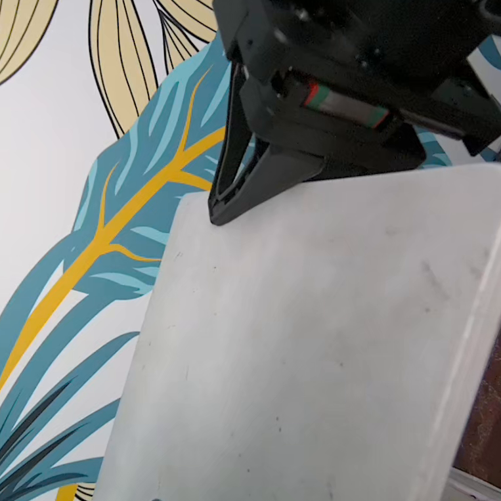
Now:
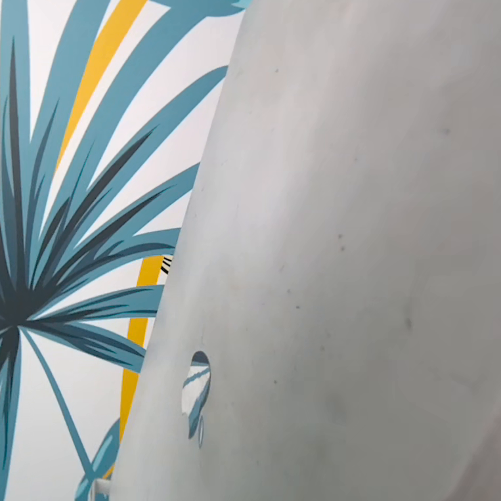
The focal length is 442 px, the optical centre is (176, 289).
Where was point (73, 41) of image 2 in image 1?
[10, 317]
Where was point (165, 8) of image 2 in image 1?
[84, 295]
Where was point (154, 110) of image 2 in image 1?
[73, 365]
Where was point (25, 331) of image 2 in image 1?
out of view
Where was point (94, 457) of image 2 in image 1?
out of view
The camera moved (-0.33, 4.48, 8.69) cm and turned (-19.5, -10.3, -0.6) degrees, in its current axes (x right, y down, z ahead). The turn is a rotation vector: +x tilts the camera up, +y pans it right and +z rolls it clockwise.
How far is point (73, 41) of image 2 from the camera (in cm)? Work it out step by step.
Same point in image 1: (10, 317)
Lens distortion: small, but non-square pixels can throw off triangulation
Depth by eye ≈ 29.1 cm
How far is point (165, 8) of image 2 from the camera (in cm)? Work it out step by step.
Same point in image 1: (84, 295)
Lens distortion: small, but non-square pixels can throw off triangulation
Depth by eye ≈ 29.0 cm
